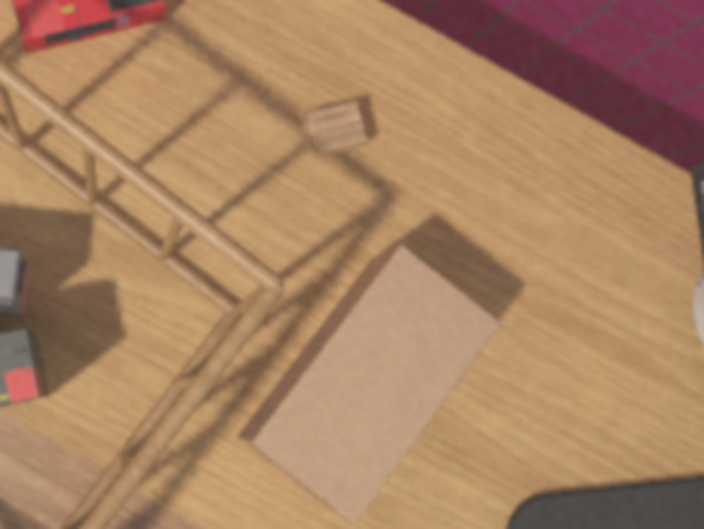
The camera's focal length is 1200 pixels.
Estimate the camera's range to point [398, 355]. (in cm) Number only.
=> 63.0
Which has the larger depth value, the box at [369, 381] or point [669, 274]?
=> point [669, 274]
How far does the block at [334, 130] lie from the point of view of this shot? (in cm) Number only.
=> 68.9
